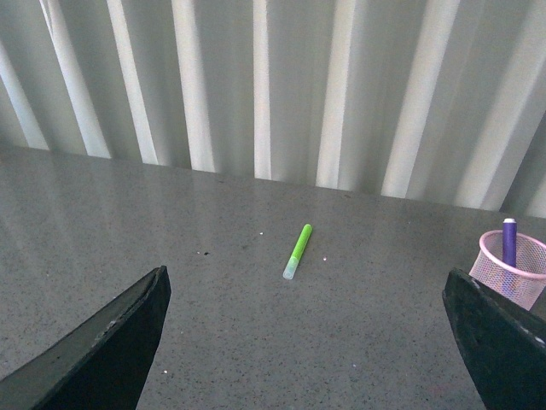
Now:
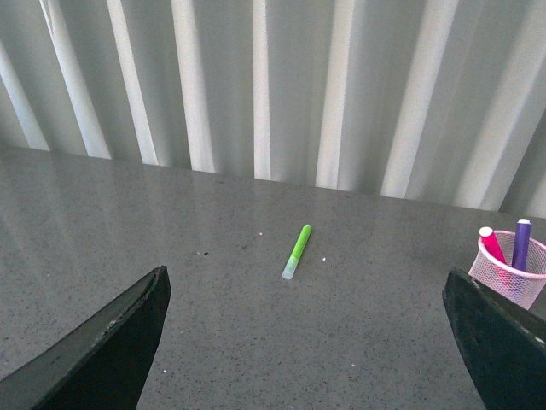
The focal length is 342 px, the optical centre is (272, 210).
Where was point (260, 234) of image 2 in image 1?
[261, 234]
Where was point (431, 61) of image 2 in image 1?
[432, 61]
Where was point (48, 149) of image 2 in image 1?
[47, 148]
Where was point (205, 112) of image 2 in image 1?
[205, 111]
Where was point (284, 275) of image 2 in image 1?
[285, 275]
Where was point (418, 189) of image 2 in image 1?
[419, 189]
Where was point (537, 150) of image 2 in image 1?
[538, 150]
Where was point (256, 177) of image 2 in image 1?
[256, 176]
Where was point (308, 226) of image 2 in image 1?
[308, 226]
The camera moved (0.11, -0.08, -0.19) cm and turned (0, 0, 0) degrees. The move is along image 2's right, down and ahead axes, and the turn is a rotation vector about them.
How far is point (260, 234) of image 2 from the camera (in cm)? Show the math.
Match in image 1: (261, 234)
Lens distortion: small
With the camera's turn undone = (261, 234) rotated by (0, 0, 0) degrees = (261, 234)
Parallax in x = 261 − 260 = 1 px, too small to triangulate
Estimated depth ≈ 59.9 cm
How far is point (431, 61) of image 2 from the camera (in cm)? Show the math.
Match in image 1: (432, 61)
Lens distortion: small
With the camera's turn undone = (432, 61) rotated by (0, 0, 0) degrees = (432, 61)
Parallax in x = 432 − 431 = 1 px, too small to triangulate
Estimated depth ≈ 57.0 cm
